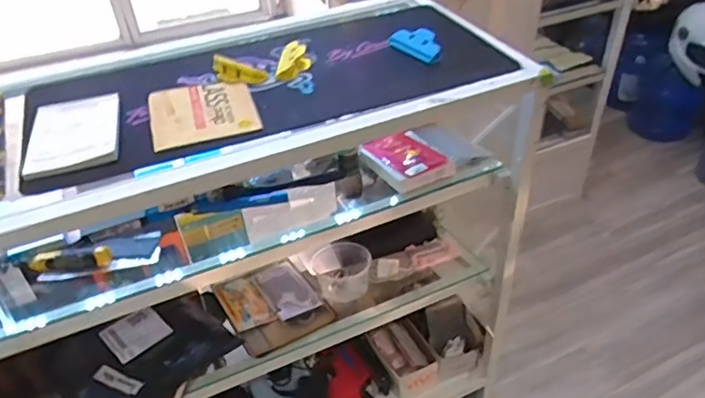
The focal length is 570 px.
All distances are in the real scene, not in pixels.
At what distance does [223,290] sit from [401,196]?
1.388 feet

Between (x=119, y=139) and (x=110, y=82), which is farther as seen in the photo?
(x=110, y=82)

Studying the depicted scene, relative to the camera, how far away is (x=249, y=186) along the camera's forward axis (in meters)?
0.970

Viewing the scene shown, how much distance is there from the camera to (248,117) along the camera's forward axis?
2.500 feet

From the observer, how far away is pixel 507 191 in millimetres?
993

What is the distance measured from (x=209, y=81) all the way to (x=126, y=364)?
455 mm

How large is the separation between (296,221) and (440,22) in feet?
3.266

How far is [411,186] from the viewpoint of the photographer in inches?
36.42

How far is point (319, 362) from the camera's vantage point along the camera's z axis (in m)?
1.252

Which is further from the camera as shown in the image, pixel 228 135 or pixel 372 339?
pixel 372 339

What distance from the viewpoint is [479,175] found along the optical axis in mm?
1015

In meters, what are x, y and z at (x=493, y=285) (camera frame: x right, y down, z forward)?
(0.275, 0.169, 1.107)

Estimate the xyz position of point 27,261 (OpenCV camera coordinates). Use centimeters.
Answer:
(-49.0, 9.4, 86.5)

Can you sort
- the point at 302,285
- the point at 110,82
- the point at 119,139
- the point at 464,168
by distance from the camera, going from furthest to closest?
the point at 302,285 → the point at 464,168 → the point at 110,82 → the point at 119,139

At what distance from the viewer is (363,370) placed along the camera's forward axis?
1252 millimetres

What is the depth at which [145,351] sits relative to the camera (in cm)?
90.3

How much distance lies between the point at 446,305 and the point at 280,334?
1.325ft

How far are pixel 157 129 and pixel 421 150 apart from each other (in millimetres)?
463

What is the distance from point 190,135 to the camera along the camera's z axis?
2.436 feet

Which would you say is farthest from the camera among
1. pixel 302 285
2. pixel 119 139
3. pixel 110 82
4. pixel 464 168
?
pixel 302 285

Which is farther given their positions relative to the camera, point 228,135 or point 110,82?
point 110,82

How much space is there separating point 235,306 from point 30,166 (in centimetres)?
50.4

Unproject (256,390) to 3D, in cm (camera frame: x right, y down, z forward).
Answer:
(-20.2, 40.5, 120.6)
